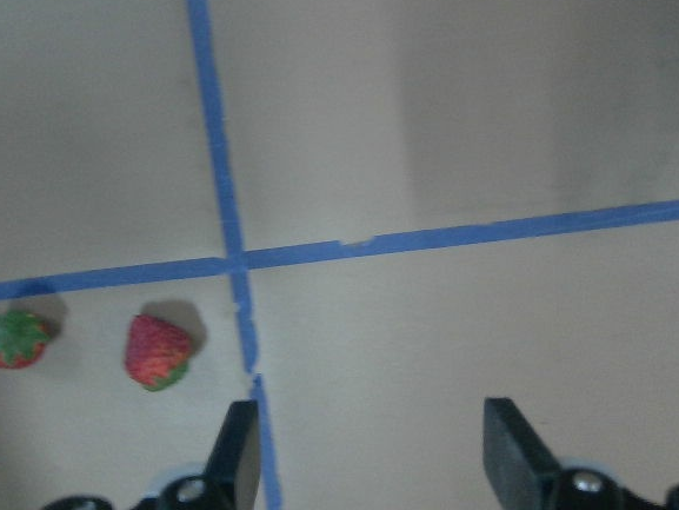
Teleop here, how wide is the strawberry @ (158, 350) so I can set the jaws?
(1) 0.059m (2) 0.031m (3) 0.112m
(2)
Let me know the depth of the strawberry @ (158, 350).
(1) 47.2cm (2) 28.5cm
(2)
